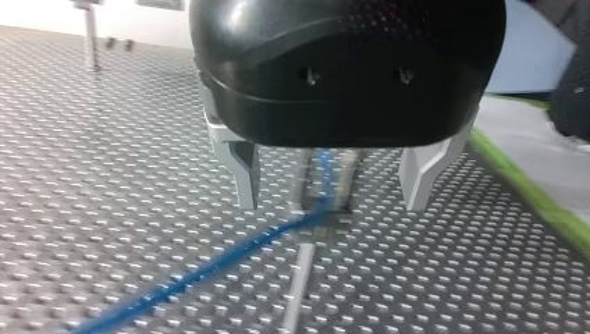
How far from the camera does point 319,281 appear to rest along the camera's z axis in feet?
1.083

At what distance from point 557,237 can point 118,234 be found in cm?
43.4

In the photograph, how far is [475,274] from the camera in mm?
373

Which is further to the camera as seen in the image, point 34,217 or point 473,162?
point 473,162

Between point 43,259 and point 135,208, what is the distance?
0.084m

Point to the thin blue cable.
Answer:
[209,267]

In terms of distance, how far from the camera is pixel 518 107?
2.869 feet

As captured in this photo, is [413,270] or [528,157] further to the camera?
[528,157]

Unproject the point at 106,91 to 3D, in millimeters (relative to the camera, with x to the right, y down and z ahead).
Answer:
(-254, -117, 557)

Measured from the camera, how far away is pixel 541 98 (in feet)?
3.171

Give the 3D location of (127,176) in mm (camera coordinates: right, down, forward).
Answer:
(-165, -4, 405)

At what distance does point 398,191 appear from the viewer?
474 millimetres

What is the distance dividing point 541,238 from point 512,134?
32.6cm

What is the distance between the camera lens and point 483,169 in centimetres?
56.8

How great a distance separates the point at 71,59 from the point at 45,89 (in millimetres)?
126

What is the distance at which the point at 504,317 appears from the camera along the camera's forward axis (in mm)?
334

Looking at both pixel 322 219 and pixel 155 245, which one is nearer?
pixel 322 219

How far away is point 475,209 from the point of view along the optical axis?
0.471 meters
